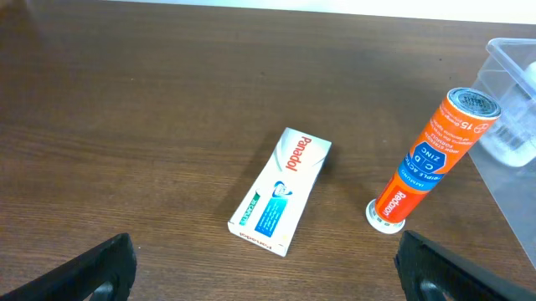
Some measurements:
fingers to the container at (503, 153) how far
(1) 6.0 inches (2) 21.0 inches (3) 11.3 inches
Answer: (3) 11.3 inches
how far from the white box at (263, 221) are the gripper tips right now
(1) 8.5 inches (2) 4.8 inches (3) 15.1 inches (4) 2.7 inches
Answer: (2) 4.8 inches
